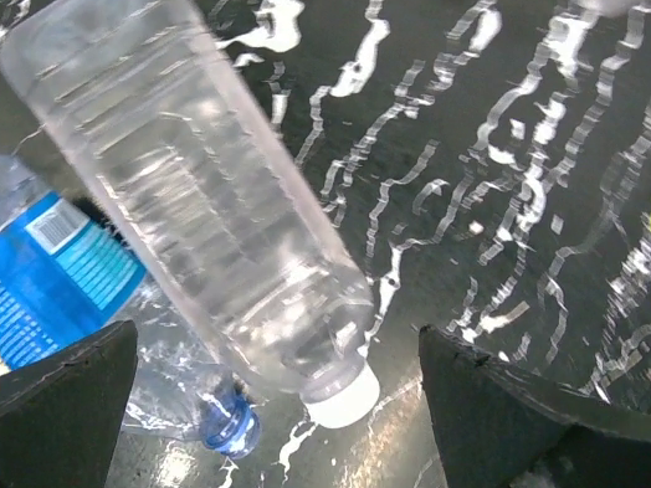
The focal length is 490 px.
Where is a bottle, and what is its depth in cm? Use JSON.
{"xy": [118, 67], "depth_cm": 18.9}
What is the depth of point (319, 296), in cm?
21.6
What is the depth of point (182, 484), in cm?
29.4
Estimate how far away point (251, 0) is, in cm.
27.0
